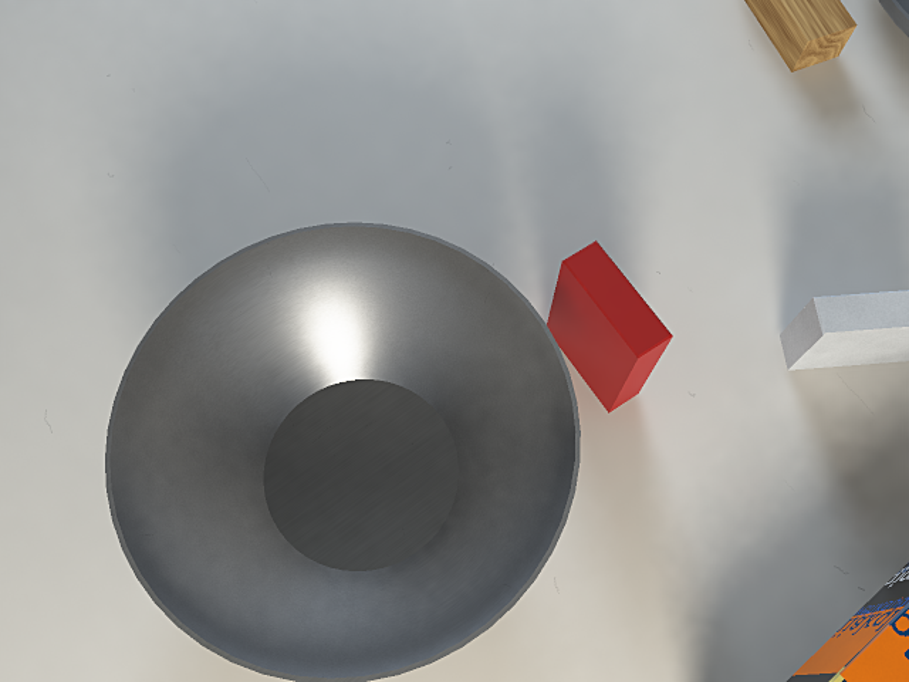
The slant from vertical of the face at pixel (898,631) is 90 deg.
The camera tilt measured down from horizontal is 68 deg.
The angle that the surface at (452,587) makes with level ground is 52 deg.
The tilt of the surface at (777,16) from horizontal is 90 deg.
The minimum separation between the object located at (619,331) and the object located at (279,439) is 0.8 inches.
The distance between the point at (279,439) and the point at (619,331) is 5.8 inches.
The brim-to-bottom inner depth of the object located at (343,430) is 2.4 inches.
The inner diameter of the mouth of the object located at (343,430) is 6.3 inches.
